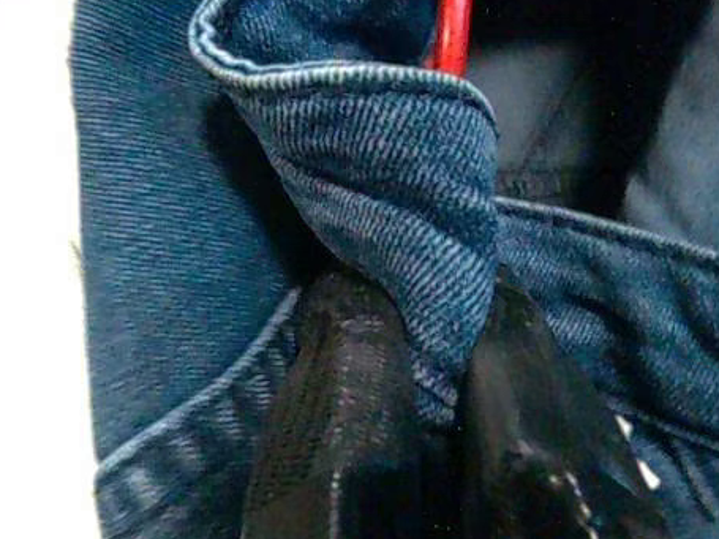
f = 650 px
Query: how far is it the point at (173, 348) to the point at (196, 498)
(Unit: cm) Round it. Answer in JSON.
Result: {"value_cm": 2}
Query: From the camera, how far is the point at (545, 356)? (Unit: cm) Round it. Answer in JSON.
Result: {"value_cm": 7}
Query: For this image, determine the depth of the point at (190, 206). (Unit: cm) Round it. Answer in JSON.
Result: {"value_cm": 9}
Query: From this vantage point, how far off is the point at (365, 316)? (Unit: cm) Round it. Answer in JSON.
Result: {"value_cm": 7}
Query: How far off is the point at (112, 195) from whoever took this picture? (Unit: cm) Round it. Answer in JSON.
Result: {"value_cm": 9}
Query: Please report the distance between the lens and the point at (173, 348). (Unit: cm) Round it. Answer in JSON.
Result: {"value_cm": 9}
